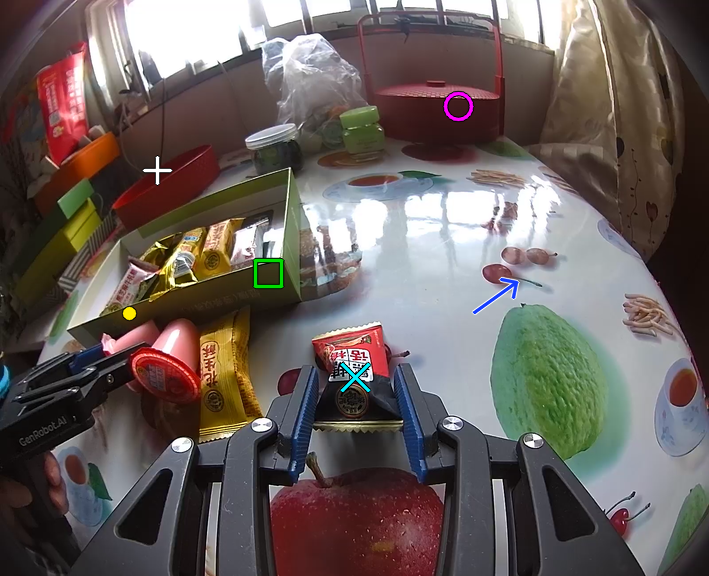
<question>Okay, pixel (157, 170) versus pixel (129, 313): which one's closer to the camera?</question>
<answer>pixel (129, 313)</answer>
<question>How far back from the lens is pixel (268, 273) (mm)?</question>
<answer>150</answer>
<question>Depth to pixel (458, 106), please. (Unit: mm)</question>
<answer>282</answer>
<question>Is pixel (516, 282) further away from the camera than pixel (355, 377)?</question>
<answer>Yes</answer>
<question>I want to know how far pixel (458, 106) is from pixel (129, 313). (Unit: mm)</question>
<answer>433</answer>
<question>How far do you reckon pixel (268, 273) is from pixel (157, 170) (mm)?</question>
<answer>523</answer>
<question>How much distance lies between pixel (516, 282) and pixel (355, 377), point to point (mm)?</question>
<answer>120</answer>
